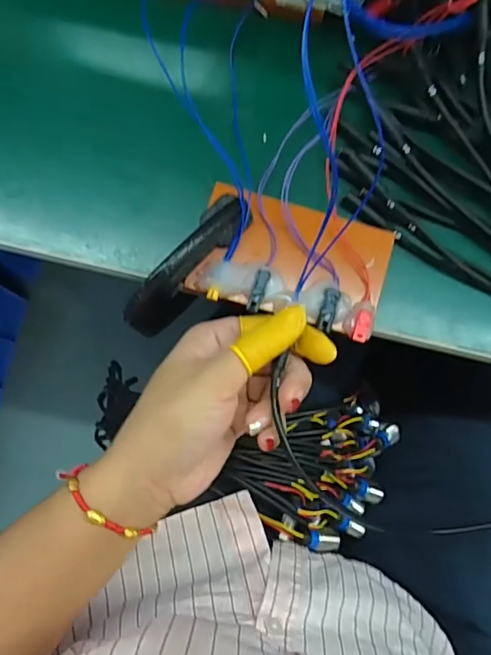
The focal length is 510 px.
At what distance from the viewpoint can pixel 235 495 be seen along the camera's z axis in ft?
1.332

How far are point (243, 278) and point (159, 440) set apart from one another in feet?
0.358

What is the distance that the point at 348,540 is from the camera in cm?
44.9

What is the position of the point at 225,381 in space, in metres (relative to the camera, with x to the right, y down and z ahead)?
(-0.011, 0.029, 0.275)

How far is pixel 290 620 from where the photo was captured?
0.333m

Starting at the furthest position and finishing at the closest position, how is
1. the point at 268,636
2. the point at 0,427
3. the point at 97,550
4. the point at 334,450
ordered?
the point at 0,427, the point at 334,450, the point at 268,636, the point at 97,550

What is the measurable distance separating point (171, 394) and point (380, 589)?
25.6 centimetres

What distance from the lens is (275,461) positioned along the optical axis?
1.377 feet

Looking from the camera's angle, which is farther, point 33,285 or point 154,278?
point 33,285

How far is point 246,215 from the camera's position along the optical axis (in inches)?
12.34

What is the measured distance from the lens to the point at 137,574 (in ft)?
1.242

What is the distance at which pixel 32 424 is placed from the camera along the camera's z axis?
1050mm

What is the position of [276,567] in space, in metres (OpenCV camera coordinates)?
(0.022, 0.174, 0.371)

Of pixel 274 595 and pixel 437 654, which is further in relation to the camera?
pixel 437 654

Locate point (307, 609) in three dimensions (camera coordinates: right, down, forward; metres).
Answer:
(0.042, 0.191, 0.346)

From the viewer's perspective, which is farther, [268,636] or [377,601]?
[377,601]

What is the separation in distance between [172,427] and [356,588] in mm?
222

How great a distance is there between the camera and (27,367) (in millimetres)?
1032

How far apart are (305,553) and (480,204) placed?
11.48 inches

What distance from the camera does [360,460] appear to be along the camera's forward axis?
476mm

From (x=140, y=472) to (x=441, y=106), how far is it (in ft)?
0.956

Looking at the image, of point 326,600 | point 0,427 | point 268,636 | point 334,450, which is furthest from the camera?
point 0,427

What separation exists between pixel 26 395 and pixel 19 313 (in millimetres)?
169
